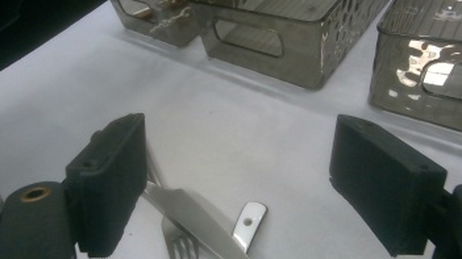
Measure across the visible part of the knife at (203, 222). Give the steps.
Real size ≈ 1.8 cm
Opposite edges: (192, 235), (210, 215)
Apparent size = √((210 − 192)² + (235 − 215)²) = 27 px
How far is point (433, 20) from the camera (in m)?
0.30
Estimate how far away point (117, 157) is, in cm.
7.4
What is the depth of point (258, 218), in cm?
20.0
